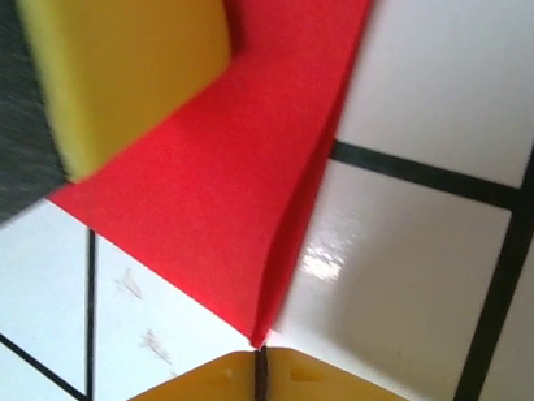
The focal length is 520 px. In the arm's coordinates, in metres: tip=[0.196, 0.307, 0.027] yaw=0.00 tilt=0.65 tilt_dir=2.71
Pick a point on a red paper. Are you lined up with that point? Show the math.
Red paper: pixel (208, 199)
Going straight down, the gripper lands at: (311, 336)
Offset right in the picture ≈ -0.026 m
Offset up in the picture ≈ 0.027 m
Picture right, in the arm's axes = (cos(yaw), sin(yaw)) = (cos(0.00), sin(0.00)) = (1.000, 0.000)
Picture up, in the arm's axes = (-sin(yaw), cos(yaw)) = (0.000, 1.000)
Move = offset right × picture right + offset up × picture up = -0.026 × (1.000, 0.000) + 0.027 × (0.000, 1.000) = (-0.026, 0.027) m
Goal = tip + move = (0.196, 0.307) + (-0.026, 0.027) = (0.170, 0.334) m
Distance to move = √((-0.026)² + 0.027²) = 0.037 m
Lined up (within 0.02 m)? 0.037 ≥ 0.02, so no
